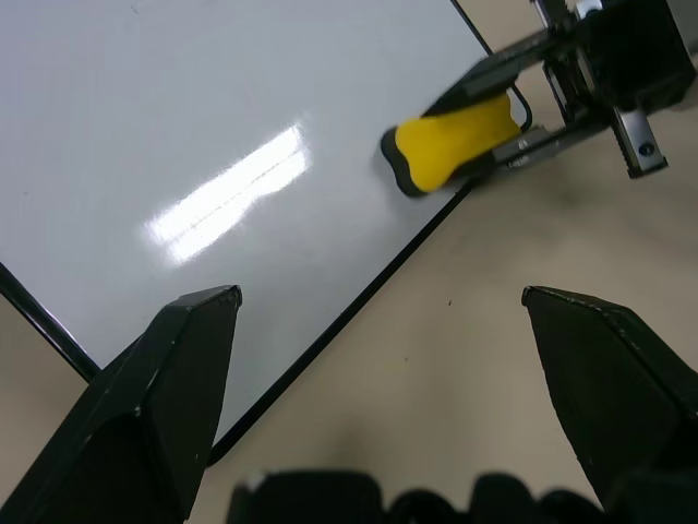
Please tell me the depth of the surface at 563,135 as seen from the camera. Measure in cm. 19.4 centimeters
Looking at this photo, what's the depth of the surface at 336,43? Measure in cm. 21.1 centimeters
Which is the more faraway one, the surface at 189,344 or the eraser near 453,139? The eraser near 453,139
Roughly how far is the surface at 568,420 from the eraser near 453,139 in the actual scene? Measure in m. 0.152 meters
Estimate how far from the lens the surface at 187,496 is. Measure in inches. 2.7 inches
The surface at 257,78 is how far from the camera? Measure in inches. 7.3 inches
